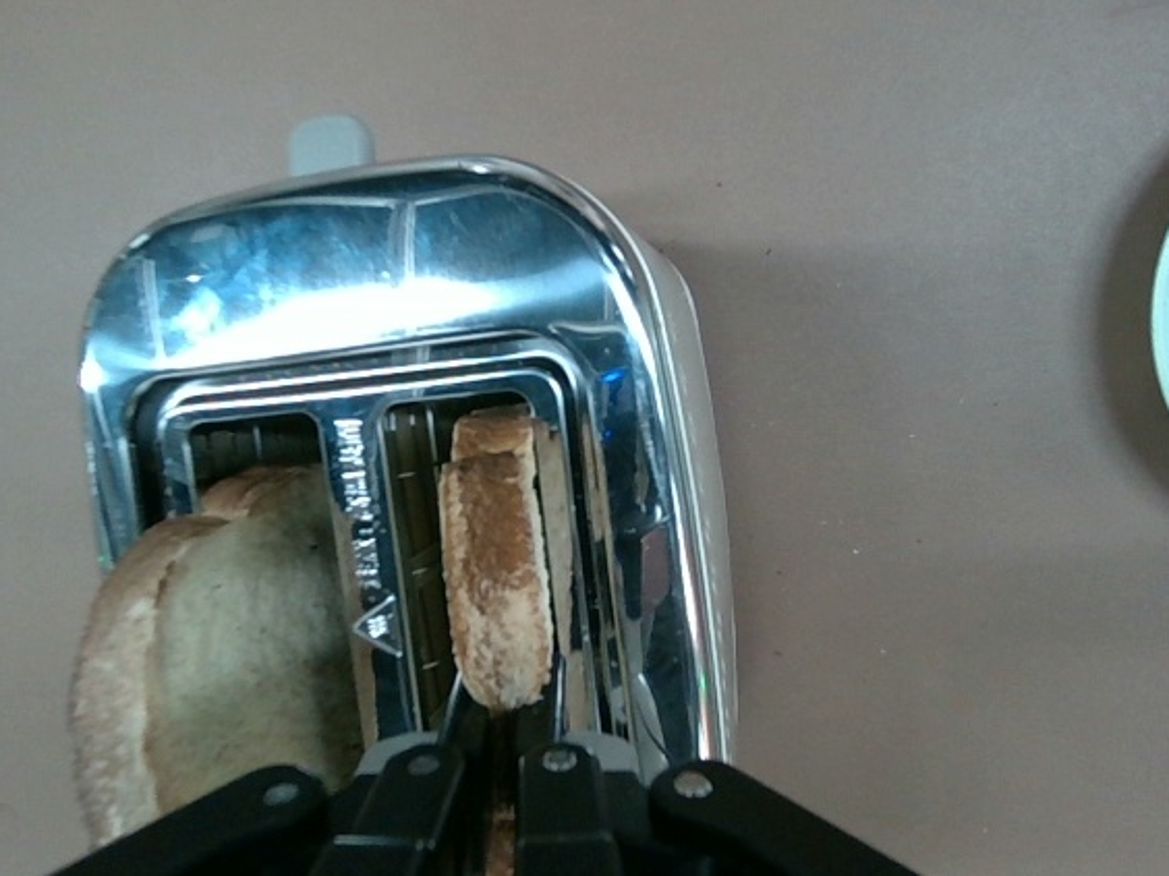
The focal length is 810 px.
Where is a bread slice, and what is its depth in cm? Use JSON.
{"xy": [214, 657], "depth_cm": 17.1}
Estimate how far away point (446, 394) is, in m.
0.182
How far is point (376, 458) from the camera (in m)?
0.188
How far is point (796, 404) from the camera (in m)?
0.343
